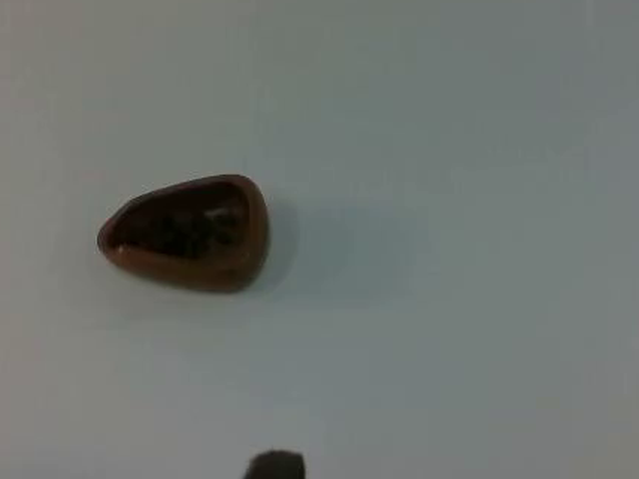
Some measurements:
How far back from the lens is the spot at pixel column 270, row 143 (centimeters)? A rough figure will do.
Looks like 58 centimeters.
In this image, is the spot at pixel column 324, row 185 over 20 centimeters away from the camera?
Yes.
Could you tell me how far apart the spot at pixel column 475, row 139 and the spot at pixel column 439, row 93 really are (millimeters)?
Straight line: 50 millimeters.
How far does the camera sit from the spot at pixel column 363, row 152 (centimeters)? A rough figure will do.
Depth: 57 centimeters.
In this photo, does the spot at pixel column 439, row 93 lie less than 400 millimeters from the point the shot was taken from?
No.
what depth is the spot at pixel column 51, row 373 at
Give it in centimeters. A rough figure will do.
The camera is 47 centimeters from the spot at pixel column 51, row 373.
